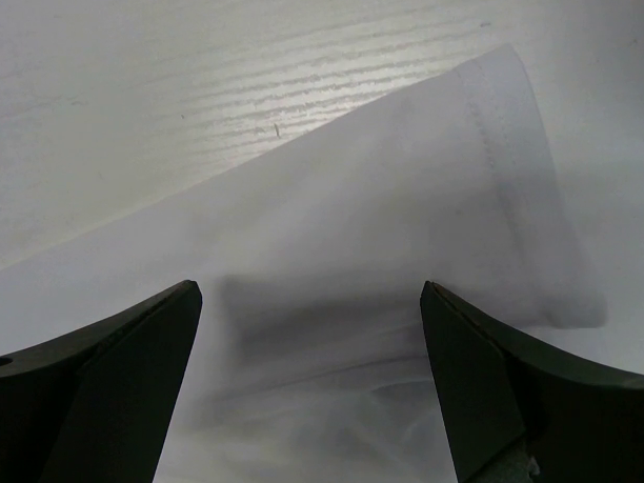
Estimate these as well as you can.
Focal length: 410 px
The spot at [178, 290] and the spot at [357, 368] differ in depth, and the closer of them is the spot at [178, 290].
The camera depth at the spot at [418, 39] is 143 millimetres.
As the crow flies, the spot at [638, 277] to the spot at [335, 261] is 109 millimetres.
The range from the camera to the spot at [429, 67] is 144 millimetres.
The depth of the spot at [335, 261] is 161 millimetres.
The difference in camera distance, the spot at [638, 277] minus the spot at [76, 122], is -24 millimetres.
